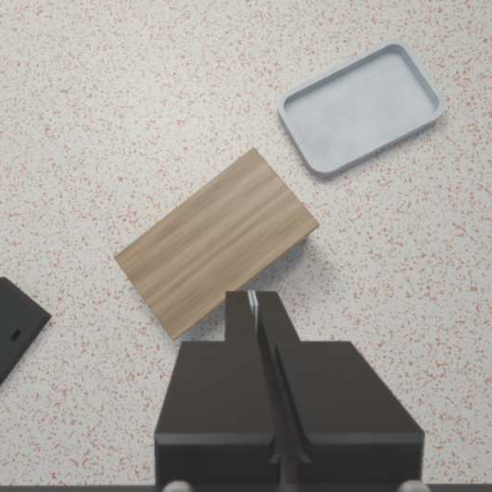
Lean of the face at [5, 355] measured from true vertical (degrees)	90
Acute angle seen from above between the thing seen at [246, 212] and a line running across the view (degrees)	38
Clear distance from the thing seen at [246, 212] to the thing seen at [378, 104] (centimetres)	3.1
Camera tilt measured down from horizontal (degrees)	84
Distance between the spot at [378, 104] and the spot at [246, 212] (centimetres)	14.4
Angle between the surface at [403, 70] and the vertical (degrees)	89
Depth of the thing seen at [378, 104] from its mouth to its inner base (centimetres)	0.8
